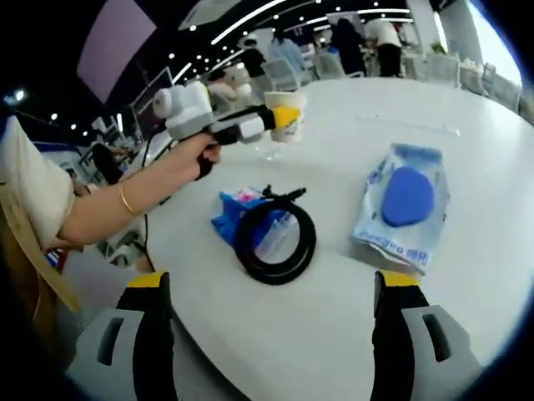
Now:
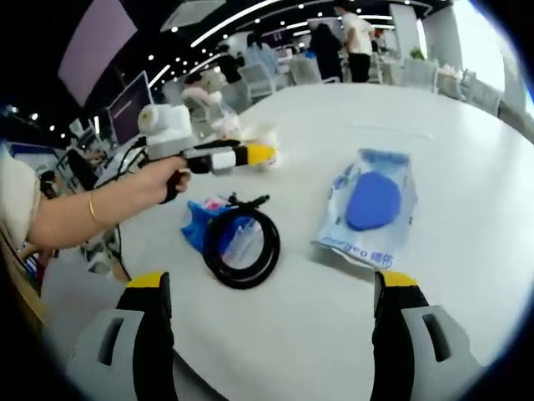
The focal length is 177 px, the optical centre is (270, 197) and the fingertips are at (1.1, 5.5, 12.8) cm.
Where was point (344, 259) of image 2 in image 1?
[382, 255]
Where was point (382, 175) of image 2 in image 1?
[415, 171]
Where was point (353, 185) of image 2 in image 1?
[387, 180]
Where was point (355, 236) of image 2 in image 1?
[390, 232]
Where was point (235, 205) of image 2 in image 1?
[270, 197]
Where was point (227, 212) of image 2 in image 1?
[261, 205]
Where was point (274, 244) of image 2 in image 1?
[310, 238]
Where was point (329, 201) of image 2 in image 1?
[365, 196]
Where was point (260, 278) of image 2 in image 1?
[294, 274]
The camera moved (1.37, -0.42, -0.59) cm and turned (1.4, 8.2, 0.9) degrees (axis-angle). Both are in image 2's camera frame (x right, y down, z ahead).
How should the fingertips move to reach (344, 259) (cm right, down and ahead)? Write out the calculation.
Same point in image 1: (382, 255)
Lens distortion: too large to triangulate
Depth ≈ 18.6 cm
Right of the camera ≈ 8.7 cm
Down from the camera ≈ 7.2 cm
From the fingertips = (right, down, depth) - fingertips = (8.7, 7.2, 18.6) - (1.1, 5.5, 12.8) = (7.6, 1.7, 5.8) cm
Would closing now pinch that exact spot? no
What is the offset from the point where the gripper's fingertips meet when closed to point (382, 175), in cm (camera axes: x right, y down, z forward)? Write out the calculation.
Same point in image 1: (415, 171)
Lens distortion: too large to triangulate
Depth ≈ 23.6 cm
Right of the camera ≈ 17.5 cm
Down from the camera ≈ -3.4 cm
From the fingertips = (right, down, depth) - fingertips = (17.5, -3.4, 23.6) - (1.1, 5.5, 12.8) = (16.4, -8.9, 10.8) cm
Would closing now pinch that exact spot? no
